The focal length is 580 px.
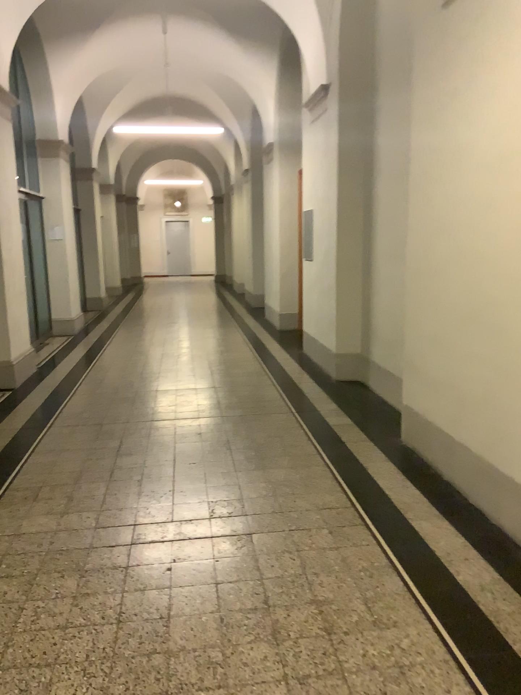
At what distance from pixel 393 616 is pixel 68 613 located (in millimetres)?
1299

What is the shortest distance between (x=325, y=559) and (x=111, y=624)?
0.99 metres

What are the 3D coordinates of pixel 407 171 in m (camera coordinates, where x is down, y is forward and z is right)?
(-1.32, 4.52, 1.16)

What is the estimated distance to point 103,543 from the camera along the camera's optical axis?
286 cm

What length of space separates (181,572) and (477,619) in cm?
125

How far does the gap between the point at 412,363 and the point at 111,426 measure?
2.39 metres

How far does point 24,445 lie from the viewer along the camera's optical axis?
14.0 ft

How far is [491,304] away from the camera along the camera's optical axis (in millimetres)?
2938

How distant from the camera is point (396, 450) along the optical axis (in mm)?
4031

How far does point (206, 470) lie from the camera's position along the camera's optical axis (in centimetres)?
375

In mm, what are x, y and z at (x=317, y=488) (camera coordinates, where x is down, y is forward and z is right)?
(892, 3461, 349)

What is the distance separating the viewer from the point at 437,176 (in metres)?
3.49

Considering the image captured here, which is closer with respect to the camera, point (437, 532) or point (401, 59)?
point (437, 532)

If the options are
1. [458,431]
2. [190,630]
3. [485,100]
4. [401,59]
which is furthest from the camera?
[401,59]

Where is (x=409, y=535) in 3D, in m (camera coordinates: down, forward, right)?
(0.97, 2.88, 0.75)

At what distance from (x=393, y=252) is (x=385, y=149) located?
2.82 ft

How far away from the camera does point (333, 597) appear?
7.88 ft

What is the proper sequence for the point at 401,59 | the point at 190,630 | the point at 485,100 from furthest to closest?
the point at 401,59 > the point at 485,100 > the point at 190,630

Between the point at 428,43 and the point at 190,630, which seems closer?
the point at 190,630

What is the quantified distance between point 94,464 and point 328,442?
1.65 meters

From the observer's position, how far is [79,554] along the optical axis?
276 centimetres

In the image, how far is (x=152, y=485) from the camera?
11.5 ft

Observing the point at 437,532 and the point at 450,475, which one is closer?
the point at 437,532
